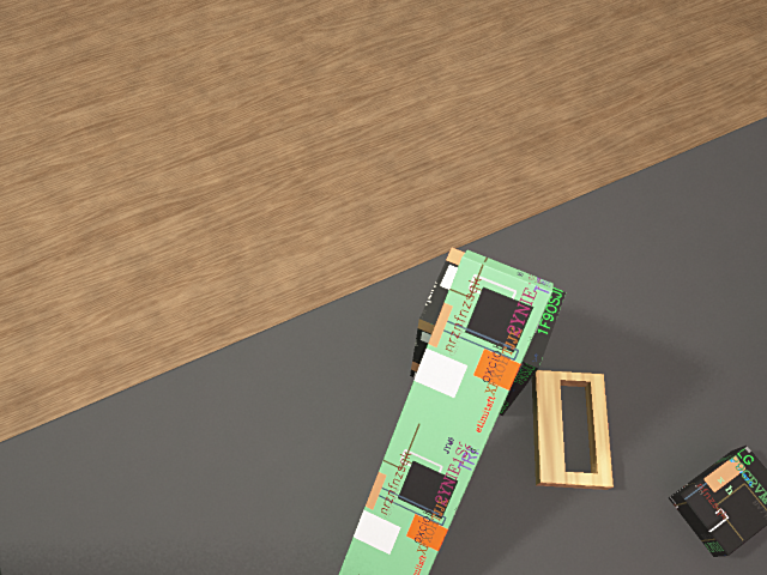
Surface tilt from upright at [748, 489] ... 90 deg
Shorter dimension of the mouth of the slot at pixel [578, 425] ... 2.0 cm
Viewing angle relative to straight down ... 25 deg
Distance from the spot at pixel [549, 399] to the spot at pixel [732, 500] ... 12.1 cm
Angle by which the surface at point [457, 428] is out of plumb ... 50 deg
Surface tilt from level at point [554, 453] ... 0 deg
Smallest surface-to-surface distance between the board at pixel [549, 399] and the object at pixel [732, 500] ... 3.8 cm
